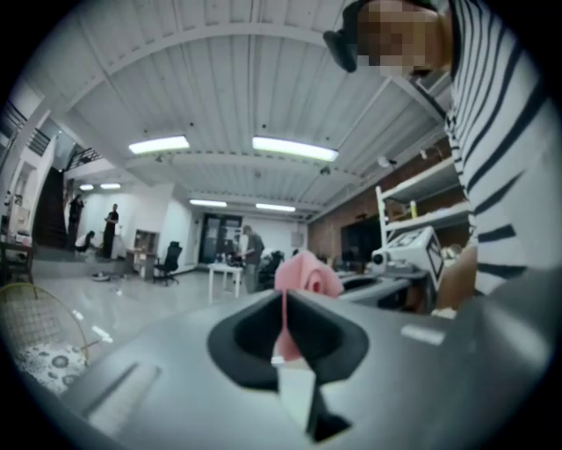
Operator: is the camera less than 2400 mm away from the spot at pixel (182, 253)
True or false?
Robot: False
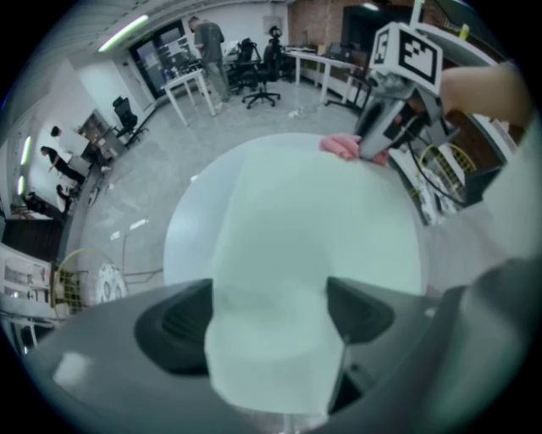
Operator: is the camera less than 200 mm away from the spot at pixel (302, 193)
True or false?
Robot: True
